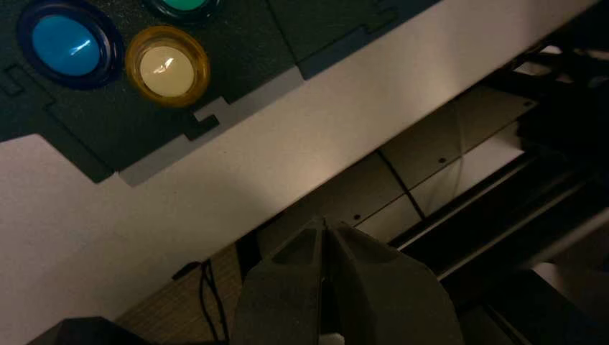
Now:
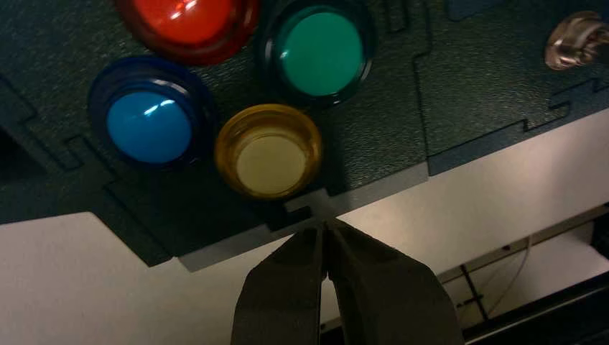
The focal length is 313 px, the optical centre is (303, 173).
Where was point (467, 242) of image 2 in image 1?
[375, 119]
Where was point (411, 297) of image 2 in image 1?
on the gripper
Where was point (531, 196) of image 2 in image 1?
[425, 58]
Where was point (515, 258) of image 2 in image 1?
[453, 168]
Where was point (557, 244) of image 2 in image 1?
[488, 149]
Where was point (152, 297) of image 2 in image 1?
[34, 209]
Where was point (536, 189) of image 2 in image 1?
[428, 49]
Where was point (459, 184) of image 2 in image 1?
hidden
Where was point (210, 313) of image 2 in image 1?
[110, 228]
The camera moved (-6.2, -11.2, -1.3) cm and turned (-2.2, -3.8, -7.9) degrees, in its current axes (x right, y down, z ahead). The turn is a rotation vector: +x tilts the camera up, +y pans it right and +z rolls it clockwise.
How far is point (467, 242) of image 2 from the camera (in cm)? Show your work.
In image 1: (375, 119)
Lens distortion: small
Without the rotation = (375, 119) rotated by (2.2, 3.8, 7.9) degrees = (406, 118)
Parallax in y = 118 - 242 = -124 px
Pixels from centre = 118 - 173 = -55 px
Depth = (focal length × move down - pixels from centre × move ahead) / parallax = (313 × (-11.2) - (-55) × (-1.3)) / (-124) = (-3505.6 - 71.5) / (-124) = -3577.1 / (-124) = 28.8 cm
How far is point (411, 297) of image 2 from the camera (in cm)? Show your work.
In image 1: it moves with the camera, so can't triangulate
Depth by eye ≈ 7.2 cm
